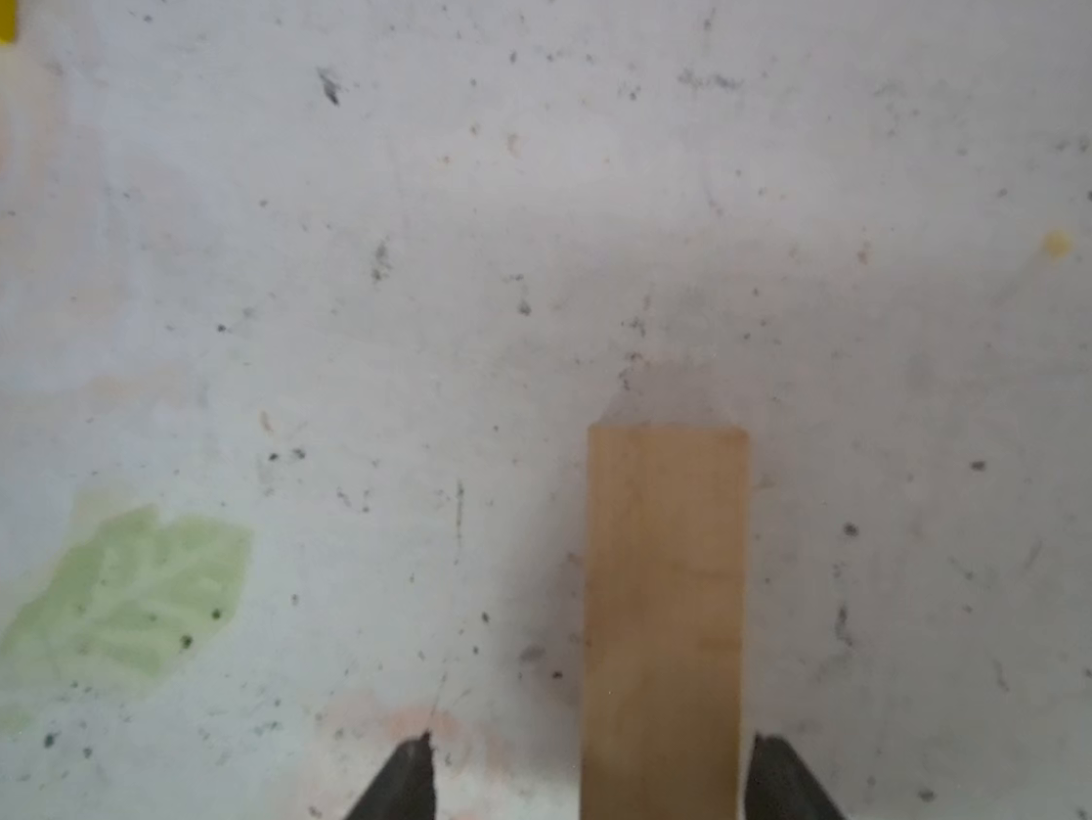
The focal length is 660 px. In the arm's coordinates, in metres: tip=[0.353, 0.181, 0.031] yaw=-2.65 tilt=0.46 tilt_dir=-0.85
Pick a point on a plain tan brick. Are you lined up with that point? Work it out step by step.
Plain tan brick: pixel (661, 673)
Going straight down, the gripper lands at: (589, 754)
Error right in the picture: about 0.011 m
Error up in the picture: about 0.011 m
Picture right, in the arm's axes = (cos(yaw), sin(yaw)) = (cos(-2.65), sin(-2.65)) = (-0.882, -0.472)
Picture up, in the arm's axes = (-sin(yaw), cos(yaw)) = (0.472, -0.882)
Move = error right * picture right + error up * picture up = 0.011 * (-0.882, -0.472) + 0.011 * (0.472, -0.882) = (-0.005, -0.015) m
New position = tip + move = (0.353, 0.181) + (-0.005, -0.015) = (0.348, 0.166) m
Distance to move = sqrt((-0.005)^2 + (-0.015)^2) = 0.016 m
Lined up (within 0.02 m)? 0.016 < 0.02, so yes
